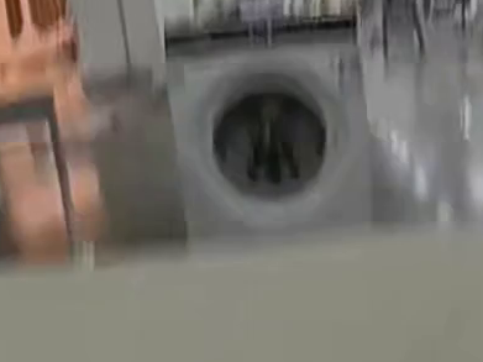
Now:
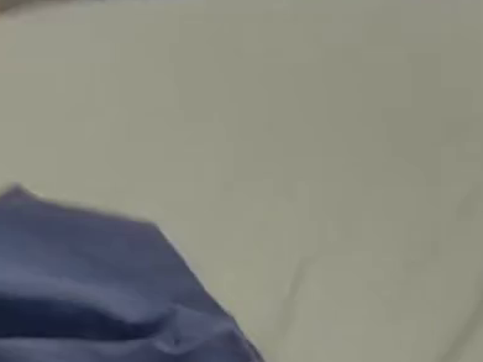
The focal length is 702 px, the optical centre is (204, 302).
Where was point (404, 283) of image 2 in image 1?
out of view
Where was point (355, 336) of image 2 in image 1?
out of view
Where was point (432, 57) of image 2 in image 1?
out of view
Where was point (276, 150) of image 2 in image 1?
out of view
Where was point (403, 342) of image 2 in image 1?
out of view
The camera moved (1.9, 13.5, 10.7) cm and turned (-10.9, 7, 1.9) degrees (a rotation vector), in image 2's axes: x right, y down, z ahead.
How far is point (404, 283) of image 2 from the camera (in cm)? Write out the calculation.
Match in image 1: out of view, so can't triangulate
Estimated depth ≈ 32.6 cm
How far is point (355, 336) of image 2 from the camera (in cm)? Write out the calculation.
Match in image 1: out of view, so can't triangulate
Estimated depth ≈ 30.0 cm
